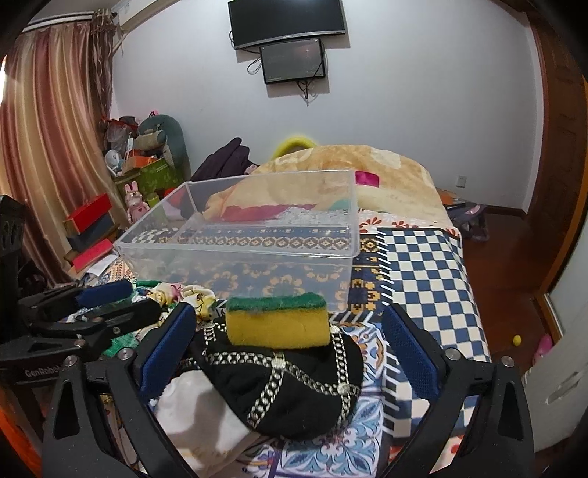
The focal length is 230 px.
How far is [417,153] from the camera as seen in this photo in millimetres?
1323

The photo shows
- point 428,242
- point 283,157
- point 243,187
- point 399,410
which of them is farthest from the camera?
point 283,157

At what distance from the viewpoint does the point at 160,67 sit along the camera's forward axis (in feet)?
3.98

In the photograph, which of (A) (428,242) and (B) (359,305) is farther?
(A) (428,242)

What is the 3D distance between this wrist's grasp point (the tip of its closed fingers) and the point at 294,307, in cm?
0.5

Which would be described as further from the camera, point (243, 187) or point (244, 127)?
point (244, 127)

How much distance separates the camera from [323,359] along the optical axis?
0.13 meters

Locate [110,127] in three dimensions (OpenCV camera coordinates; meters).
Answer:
(-1.567, -1.028, 1.348)

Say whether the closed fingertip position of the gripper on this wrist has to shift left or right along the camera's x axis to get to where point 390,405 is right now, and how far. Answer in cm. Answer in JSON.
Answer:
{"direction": "right", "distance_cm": 7.2}

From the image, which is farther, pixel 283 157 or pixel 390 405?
pixel 283 157

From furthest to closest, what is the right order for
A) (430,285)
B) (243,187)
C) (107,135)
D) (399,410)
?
(107,135) → (243,187) → (430,285) → (399,410)

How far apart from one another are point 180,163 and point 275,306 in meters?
1.79

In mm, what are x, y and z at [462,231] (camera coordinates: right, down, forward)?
(1107, -80, 1123)

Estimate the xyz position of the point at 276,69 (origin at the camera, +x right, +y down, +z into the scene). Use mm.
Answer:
(-65, -1100, 1123)

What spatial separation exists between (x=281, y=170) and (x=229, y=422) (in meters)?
0.80

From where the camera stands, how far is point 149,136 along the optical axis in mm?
1418

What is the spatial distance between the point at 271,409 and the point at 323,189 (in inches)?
9.84

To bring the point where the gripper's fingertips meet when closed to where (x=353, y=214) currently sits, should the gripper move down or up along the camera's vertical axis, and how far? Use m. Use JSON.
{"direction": "up", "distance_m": 0.061}

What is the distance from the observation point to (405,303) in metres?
0.18

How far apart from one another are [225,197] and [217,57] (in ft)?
5.16

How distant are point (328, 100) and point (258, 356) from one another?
1.55 m

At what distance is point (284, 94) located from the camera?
4.218 ft

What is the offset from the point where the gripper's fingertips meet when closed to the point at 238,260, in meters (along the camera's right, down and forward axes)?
(-0.039, -0.024, 0.044)

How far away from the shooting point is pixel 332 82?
1.18 m

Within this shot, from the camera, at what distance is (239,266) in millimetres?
178

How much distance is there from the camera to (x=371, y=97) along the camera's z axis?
3.863 feet

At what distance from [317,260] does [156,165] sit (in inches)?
67.00
